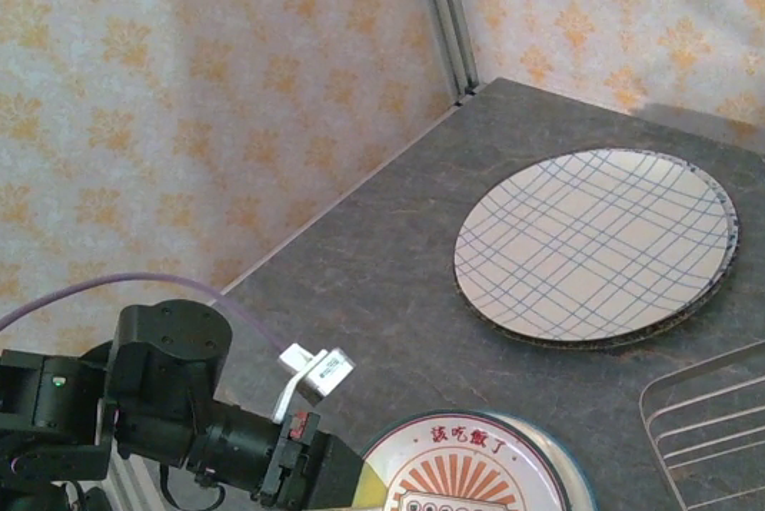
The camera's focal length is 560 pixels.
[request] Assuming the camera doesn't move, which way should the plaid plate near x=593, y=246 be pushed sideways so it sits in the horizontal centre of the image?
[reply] left
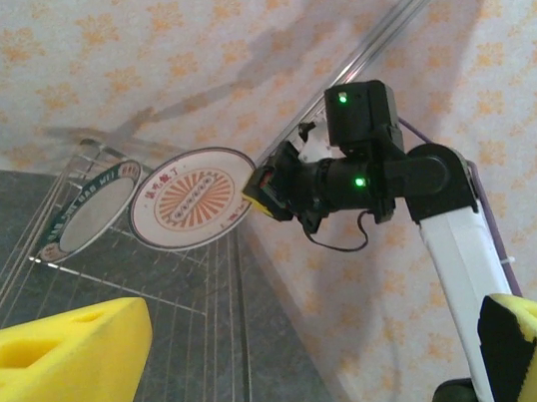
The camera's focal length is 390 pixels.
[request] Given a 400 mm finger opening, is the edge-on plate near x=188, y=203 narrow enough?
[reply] yes
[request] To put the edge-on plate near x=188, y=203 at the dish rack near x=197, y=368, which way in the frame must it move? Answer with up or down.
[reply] down
